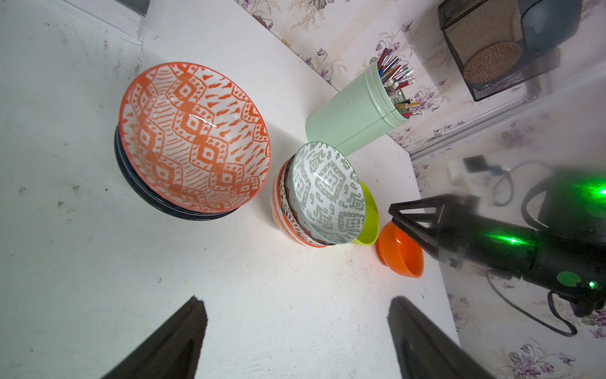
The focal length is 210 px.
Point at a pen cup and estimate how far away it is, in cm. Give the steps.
Pixel: (360, 115)
Edges: (307, 138), (387, 94)
Apparent size = √((387 − 307)² + (138 − 94)²) = 91 px
True size ≈ 15.3 cm
Depth = focal length × true size ÷ apparent size = 210 × 15.3 ÷ 91 = 35.3 cm
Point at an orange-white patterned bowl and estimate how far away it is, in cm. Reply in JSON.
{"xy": [194, 136], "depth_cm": 21.0}
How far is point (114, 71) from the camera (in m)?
0.224
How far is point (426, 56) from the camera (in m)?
0.564
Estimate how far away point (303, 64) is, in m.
0.499
